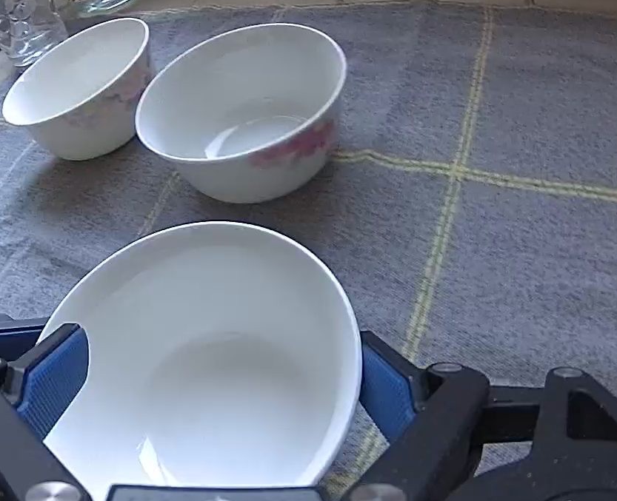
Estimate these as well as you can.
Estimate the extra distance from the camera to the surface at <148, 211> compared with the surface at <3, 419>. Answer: Approximately 21.5 cm.
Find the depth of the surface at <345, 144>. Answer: 27.0 cm, roughly.
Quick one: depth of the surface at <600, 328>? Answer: The camera is 18.1 cm from the surface at <600, 328>.
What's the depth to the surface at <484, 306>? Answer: I'd say 19.9 cm.
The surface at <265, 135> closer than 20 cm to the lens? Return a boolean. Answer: false
